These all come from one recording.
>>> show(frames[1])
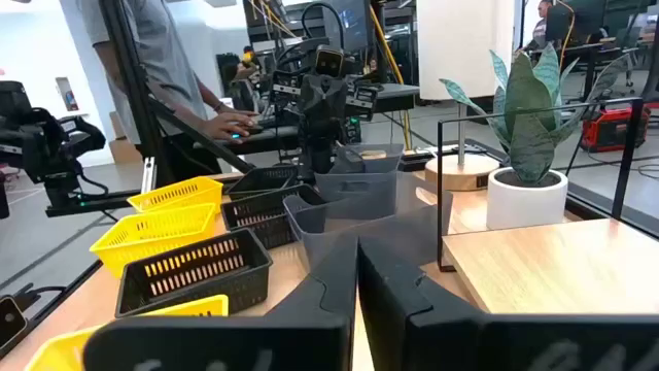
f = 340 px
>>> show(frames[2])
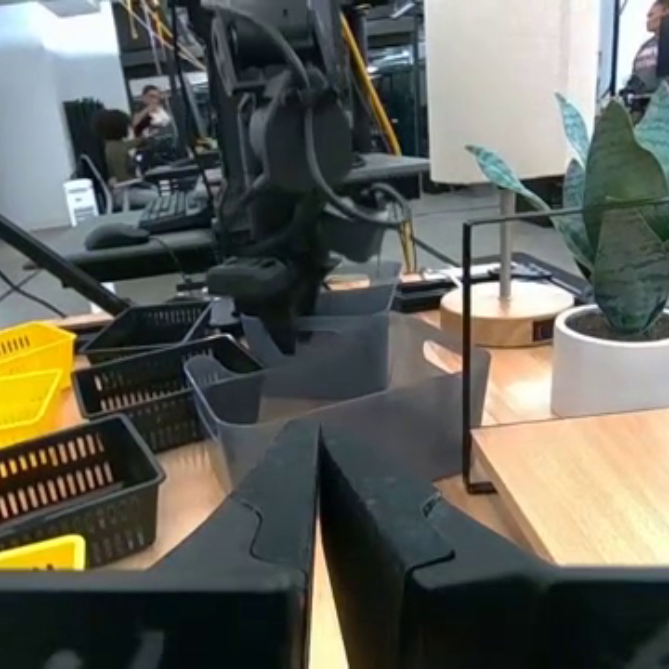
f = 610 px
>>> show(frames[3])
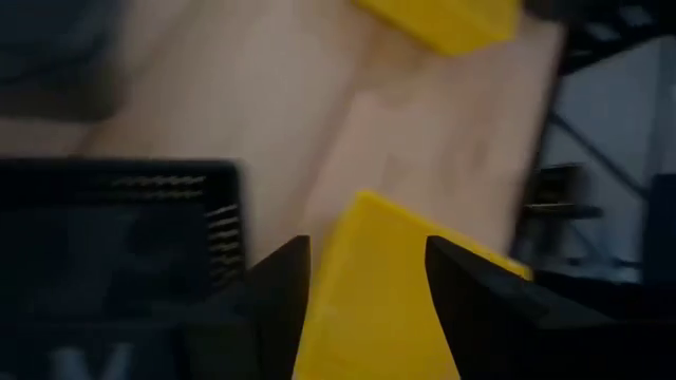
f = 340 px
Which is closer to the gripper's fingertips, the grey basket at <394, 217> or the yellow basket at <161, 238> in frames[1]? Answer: the grey basket
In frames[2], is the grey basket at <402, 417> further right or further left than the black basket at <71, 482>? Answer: right
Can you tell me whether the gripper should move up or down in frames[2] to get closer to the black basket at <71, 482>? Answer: down
